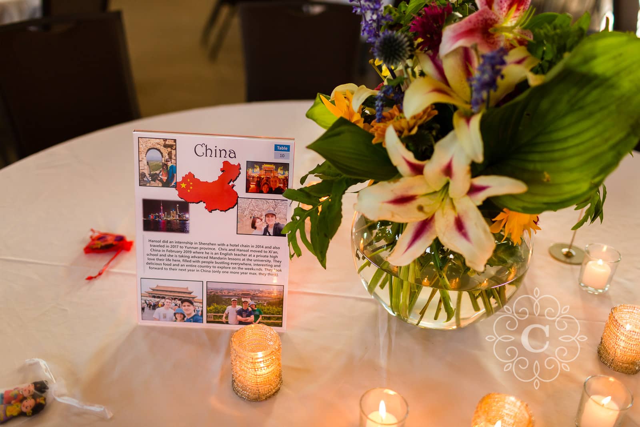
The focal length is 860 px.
Of the two, the glass bowl vase and the glass candle stand located at 598,267, the one nearest the camera is the glass bowl vase.
The distance between the lens and the votive candle located at 256,362 is 102.9 centimetres.
The point at 150,219 lies at roughly 112.3 centimetres from the camera.
Of the point at 460,47 and the table number card, the one in front from the camera's view is the point at 460,47.
The camera's distance to the point at 504,245 comes out to 105.7 centimetres.
From the lens, the point at 252,153 is about 108.5 centimetres away.
Straight-line distance, the votive candle located at 256,362 to the glass bowl vase located at 436,277: 24.3 centimetres.
The Euclidean distance from the glass candle stand located at 598,267 to the table number card located at 212,228 measures 55.7 centimetres.
